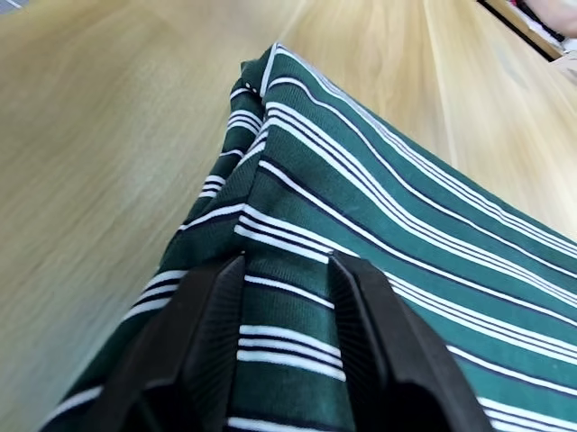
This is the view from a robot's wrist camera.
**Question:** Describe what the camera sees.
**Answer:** A piece of dark green fabric with white and navy stripes lies bunched and folded on a light wooden surface. Two dark gripper fingers reach in from the bottom edge, over the fabric. Part of something else, including what looks like skin, shows at the top right corner.

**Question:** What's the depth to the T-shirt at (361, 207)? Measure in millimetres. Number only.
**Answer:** 130

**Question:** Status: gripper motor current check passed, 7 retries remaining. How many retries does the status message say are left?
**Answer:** 7 retries

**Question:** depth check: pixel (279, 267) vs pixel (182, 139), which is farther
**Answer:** pixel (182, 139)

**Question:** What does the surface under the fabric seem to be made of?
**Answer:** Wood, or a wood-look material

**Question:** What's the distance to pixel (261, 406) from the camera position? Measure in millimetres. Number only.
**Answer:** 80

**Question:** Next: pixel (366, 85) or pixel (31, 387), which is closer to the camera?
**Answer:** pixel (31, 387)

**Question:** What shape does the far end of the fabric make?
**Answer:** It comes to a rough, folded corner.

